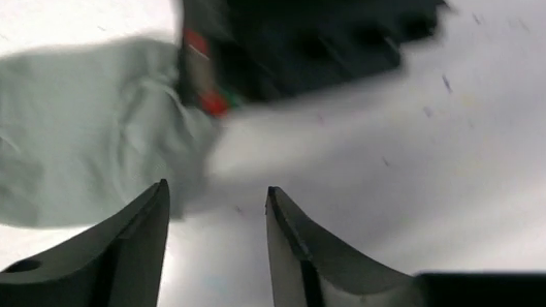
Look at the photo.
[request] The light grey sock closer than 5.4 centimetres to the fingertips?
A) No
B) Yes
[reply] A
